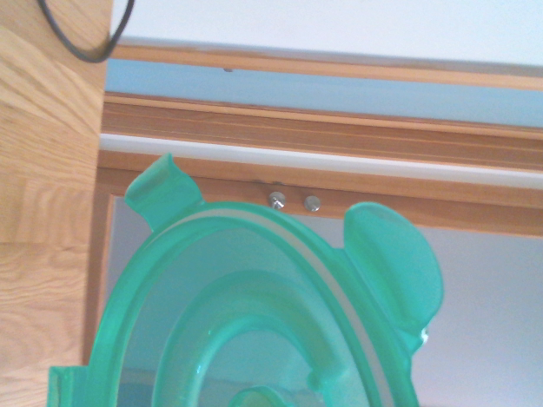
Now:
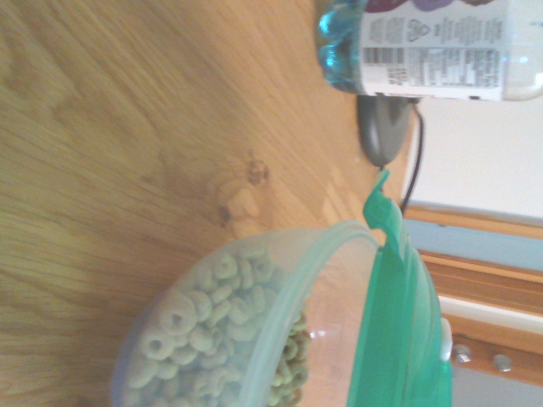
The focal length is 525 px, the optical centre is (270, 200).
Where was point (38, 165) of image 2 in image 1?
out of view
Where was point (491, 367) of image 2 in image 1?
[304, 208]
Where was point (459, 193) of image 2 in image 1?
[214, 31]
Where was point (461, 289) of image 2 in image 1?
[268, 139]
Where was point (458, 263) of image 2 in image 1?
[261, 114]
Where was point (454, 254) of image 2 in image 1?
[256, 105]
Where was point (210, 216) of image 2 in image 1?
out of view
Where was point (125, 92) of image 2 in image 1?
out of view
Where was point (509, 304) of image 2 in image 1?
[311, 148]
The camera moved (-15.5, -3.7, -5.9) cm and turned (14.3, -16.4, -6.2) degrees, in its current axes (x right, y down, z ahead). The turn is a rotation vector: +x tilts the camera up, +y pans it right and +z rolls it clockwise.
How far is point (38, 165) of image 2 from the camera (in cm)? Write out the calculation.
Same point in image 1: out of view, so can't triangulate
Estimated depth: about 17.7 cm
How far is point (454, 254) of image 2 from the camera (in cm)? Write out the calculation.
Same point in image 1: (256, 105)
Lens distortion: small
With the camera's turn undone = (256, 105) rotated by (-14.3, 16.4, 6.2) degrees = (413, 244)
Disparity in x = 413 - 454 = -41 px
Pixels from centre = 413 - 270 = 143 px
Depth = (focal length * move right - pixels from centre * move ahead) / disparity = (525 * (-15.5) - 143 * (-5.9)) / (-41) = (-8137.5 - (-843.7)) / (-41) = -7293.8 / (-41) = 177.9 cm
